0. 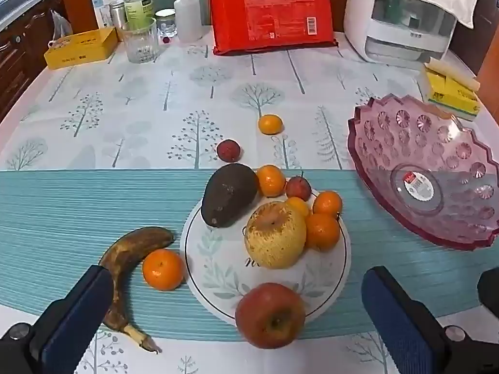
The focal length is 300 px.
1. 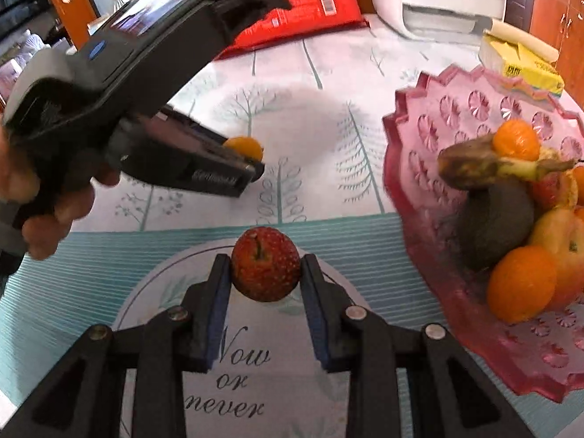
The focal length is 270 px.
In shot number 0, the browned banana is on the left.
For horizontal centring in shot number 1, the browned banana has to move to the left.
